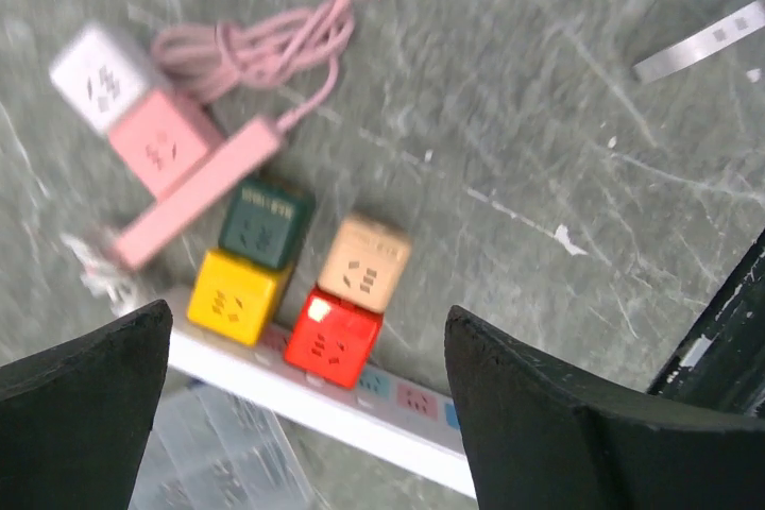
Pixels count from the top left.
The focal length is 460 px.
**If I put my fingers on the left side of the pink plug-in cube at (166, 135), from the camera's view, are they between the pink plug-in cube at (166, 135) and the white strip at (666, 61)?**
No.

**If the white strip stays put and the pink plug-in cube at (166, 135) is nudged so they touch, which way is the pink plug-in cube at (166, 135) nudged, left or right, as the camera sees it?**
Right.

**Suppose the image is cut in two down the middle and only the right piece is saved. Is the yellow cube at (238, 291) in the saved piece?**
No.

